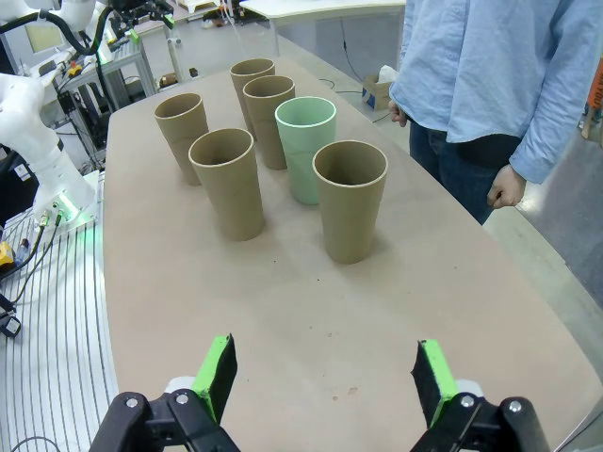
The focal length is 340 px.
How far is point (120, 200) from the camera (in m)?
0.624
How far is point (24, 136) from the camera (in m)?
0.566
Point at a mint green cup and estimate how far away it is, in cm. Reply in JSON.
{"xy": [315, 131], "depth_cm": 44.1}
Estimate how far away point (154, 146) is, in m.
0.736
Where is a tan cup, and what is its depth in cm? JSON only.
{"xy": [239, 184], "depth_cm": 43.4}
